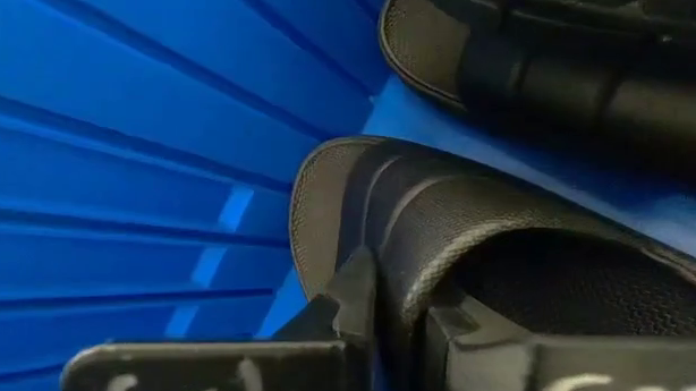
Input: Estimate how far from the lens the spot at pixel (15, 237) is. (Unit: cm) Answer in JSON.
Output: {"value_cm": 10.4}
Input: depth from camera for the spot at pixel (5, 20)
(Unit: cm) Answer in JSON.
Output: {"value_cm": 8.3}
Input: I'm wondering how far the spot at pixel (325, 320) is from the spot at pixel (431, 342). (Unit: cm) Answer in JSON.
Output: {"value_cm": 1.8}
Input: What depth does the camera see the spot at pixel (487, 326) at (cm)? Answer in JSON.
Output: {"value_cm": 6.1}
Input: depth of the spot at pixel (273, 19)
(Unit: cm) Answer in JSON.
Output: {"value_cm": 13.1}
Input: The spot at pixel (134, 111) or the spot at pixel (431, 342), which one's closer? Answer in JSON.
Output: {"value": "spot at pixel (431, 342)"}
